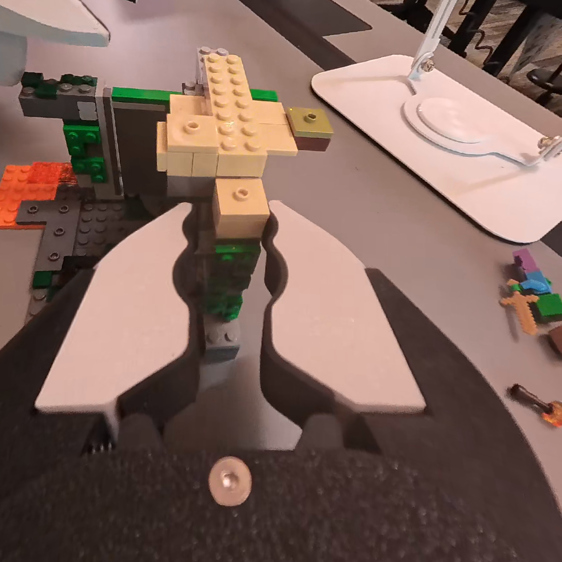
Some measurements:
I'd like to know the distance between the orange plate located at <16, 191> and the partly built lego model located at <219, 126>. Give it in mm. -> Close to 152 mm.
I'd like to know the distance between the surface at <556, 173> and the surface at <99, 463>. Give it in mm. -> Close to 388 mm.
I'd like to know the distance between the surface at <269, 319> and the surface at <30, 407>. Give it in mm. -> Close to 48 mm.
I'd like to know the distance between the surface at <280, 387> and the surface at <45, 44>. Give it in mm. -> Close to 364 mm.
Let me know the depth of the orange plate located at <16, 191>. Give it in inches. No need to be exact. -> Around 7 in.
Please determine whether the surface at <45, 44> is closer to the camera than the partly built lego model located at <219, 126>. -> Nope.
